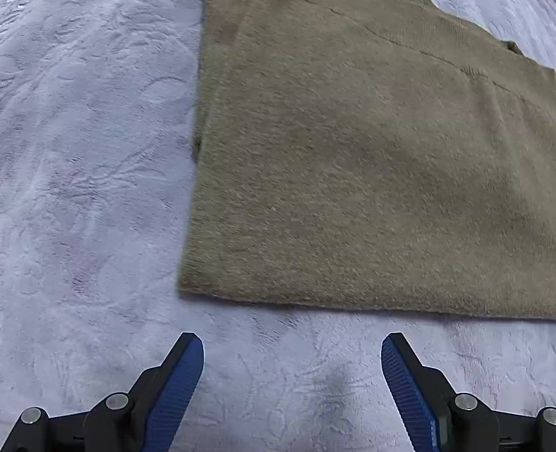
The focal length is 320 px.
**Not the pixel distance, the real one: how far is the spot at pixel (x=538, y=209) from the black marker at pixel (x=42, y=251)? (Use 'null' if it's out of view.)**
null

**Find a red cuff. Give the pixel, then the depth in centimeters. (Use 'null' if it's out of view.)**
null

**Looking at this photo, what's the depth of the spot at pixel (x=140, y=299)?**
About 15.4 cm.

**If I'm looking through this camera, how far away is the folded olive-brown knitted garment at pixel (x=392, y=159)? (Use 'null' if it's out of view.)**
About 18.9 cm.

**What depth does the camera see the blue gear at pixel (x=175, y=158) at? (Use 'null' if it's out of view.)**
null

